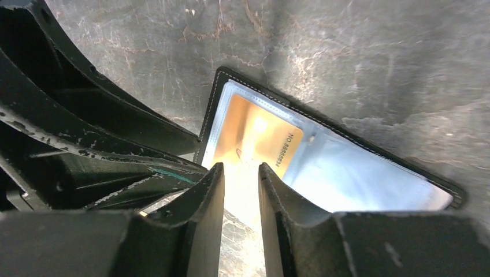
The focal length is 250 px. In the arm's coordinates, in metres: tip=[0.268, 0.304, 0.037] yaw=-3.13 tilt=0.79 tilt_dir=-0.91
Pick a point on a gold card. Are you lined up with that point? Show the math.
Gold card: at (259, 139)
Spot straight below the gripper: (258, 156)
Error right in the picture ≈ 0.001 m
Error up in the picture ≈ 0.012 m
Picture right, in the arm's axes = (cos(yaw), sin(yaw)) = (cos(-3.13), sin(-3.13)) = (-1.000, -0.012)
Picture up, in the arm's axes = (-sin(yaw), cos(yaw)) = (0.012, -1.000)
Move = error right × picture right + error up × picture up = 0.001 × (-1.000, -0.012) + 0.012 × (0.012, -1.000) = (-0.001, -0.012) m
New position = tip + move = (0.268, 0.304) + (-0.001, -0.012) = (0.267, 0.292) m
Distance to move = √((-0.001)² + (-0.012)²) = 0.012 m
Lined up (within 0.02 m)? 0.012 < 0.02, so yes
